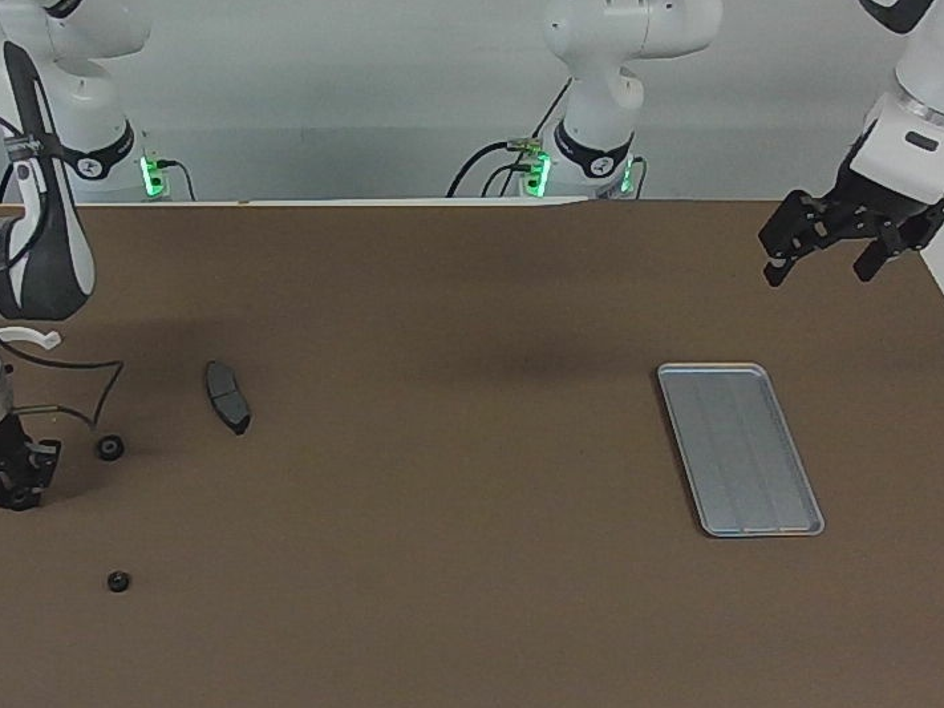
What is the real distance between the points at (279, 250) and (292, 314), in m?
0.12
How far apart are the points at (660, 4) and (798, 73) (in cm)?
95.2
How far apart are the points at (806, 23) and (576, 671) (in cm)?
155.4
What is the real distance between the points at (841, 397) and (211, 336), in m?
0.83
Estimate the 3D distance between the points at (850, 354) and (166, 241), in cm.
96.6
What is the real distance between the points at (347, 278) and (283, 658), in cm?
53.5
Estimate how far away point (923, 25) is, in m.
0.58
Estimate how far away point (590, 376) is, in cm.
107.0
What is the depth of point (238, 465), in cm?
98.5
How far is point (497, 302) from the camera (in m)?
1.14
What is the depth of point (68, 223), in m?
0.77
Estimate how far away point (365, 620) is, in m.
0.87
